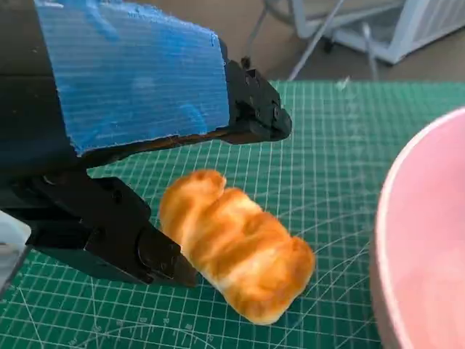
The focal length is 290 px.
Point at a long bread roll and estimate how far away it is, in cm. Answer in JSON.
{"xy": [236, 251], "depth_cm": 16.6}
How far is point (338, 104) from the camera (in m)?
0.296
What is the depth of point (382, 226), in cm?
11.3
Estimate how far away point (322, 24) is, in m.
1.041
